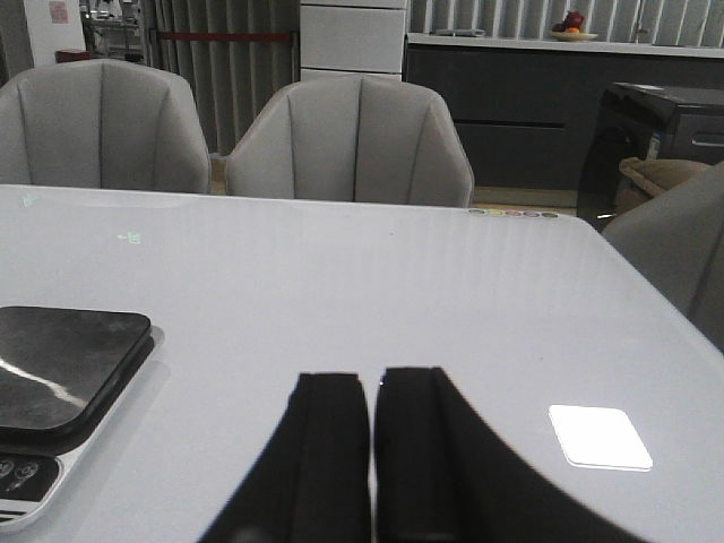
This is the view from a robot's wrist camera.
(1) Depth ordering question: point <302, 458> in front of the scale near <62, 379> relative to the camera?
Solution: Yes
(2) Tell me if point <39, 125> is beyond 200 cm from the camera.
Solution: No
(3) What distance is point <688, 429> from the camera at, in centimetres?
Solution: About 41.0 cm
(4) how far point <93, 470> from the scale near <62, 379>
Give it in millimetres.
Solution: About 65 mm
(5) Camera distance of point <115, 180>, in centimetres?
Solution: About 116.0 cm
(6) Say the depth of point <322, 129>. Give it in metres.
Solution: About 1.138 m
